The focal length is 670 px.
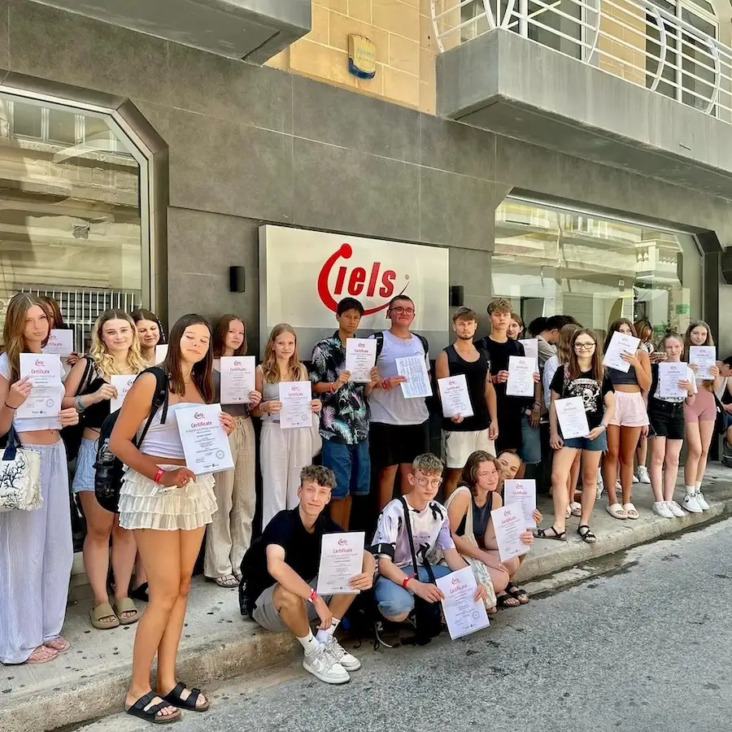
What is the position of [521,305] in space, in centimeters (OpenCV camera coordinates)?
(195, -76, 840)

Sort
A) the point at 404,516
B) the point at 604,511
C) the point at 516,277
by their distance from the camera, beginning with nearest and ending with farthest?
the point at 404,516 < the point at 604,511 < the point at 516,277

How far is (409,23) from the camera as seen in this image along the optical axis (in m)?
6.91

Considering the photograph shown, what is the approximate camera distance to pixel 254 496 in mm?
4988

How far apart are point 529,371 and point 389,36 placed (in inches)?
143

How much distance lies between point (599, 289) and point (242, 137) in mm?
5973

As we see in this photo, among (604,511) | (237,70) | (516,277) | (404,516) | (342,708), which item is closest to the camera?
(342,708)

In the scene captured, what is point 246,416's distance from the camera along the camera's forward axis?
4.97 metres

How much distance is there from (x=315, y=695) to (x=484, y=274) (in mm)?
5064

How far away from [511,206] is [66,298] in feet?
17.3

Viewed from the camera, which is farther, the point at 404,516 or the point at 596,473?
the point at 596,473

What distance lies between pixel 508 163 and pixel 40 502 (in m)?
6.14

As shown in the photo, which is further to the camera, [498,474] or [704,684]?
[498,474]

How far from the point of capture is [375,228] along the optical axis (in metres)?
6.49

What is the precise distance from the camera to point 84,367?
4.04m

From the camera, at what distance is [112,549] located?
4281 mm

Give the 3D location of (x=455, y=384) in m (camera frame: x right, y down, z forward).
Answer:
(0.75, 0.15, 5.66)

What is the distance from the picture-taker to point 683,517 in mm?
7031

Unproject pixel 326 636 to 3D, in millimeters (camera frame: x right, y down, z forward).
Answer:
(-223, 1527, 3791)

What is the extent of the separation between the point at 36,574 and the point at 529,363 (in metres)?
4.34

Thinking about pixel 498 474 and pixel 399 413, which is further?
pixel 399 413

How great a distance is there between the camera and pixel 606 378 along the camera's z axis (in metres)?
6.22

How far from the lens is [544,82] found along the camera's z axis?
22.4 ft
